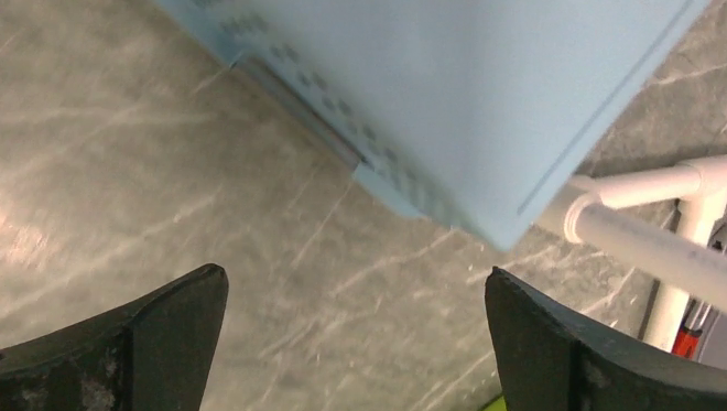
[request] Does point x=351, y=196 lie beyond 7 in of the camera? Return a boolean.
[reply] true
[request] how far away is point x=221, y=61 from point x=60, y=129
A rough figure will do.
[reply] 7 cm
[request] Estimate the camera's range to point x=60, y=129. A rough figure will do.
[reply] 20 cm
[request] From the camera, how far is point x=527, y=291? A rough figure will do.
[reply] 12 cm
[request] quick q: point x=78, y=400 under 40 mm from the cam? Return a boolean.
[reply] false
